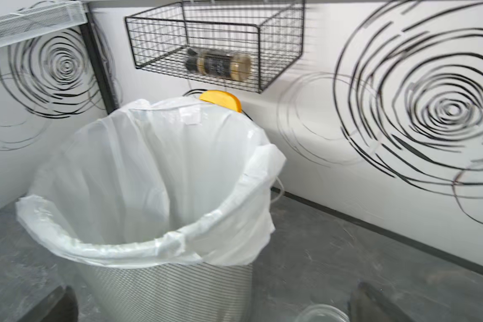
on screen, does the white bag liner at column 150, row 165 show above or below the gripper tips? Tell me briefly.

In the picture, the white bag liner at column 150, row 165 is above the gripper tips.

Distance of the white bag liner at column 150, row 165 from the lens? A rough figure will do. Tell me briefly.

Its depth is about 442 mm.

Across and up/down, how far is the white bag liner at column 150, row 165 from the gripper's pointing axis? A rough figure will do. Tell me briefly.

The gripper should go 103 mm left and 147 mm down.

